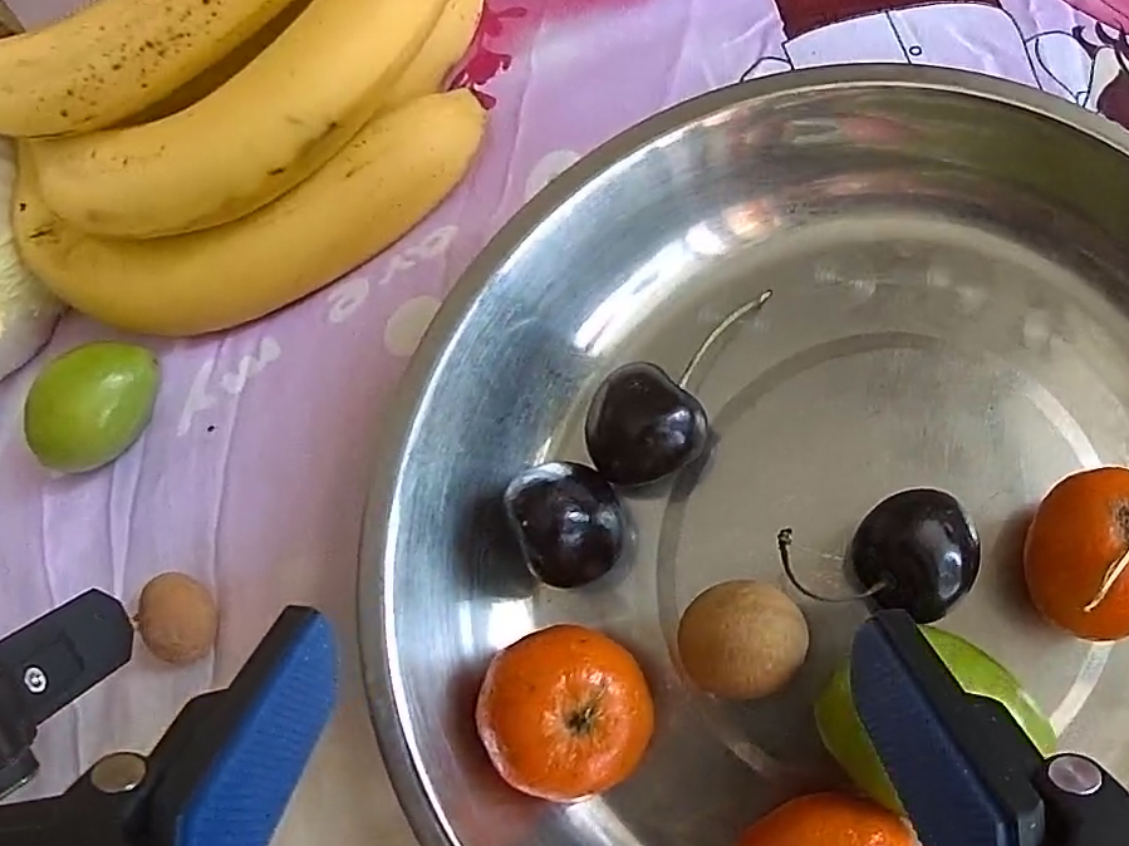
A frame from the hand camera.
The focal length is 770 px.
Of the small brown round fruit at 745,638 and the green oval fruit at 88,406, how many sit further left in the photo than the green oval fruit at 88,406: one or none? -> none
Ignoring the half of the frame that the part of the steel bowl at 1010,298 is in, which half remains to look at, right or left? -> left
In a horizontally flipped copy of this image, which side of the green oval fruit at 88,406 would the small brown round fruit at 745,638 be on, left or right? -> left
